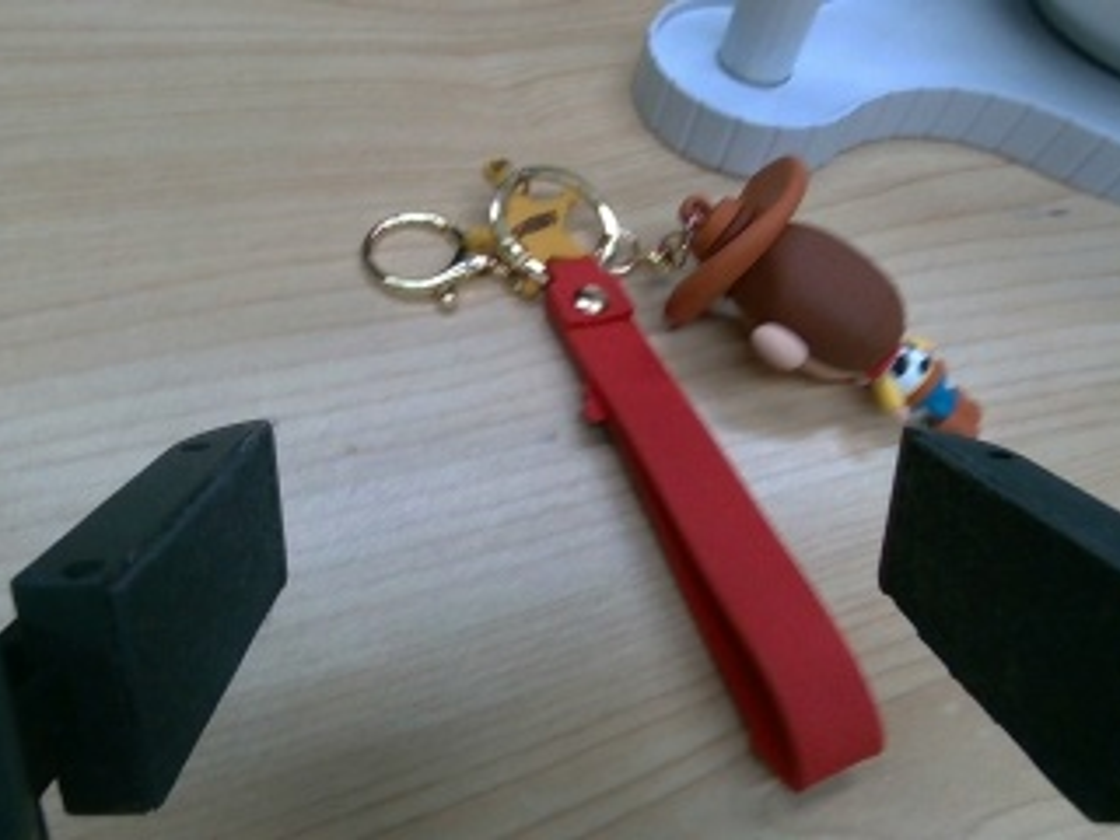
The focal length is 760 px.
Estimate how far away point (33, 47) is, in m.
0.19
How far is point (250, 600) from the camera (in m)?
0.09
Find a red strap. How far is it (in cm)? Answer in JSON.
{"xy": [796, 687], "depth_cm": 11.8}
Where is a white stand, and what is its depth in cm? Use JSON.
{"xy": [957, 71], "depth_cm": 20.6}
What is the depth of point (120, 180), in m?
0.17
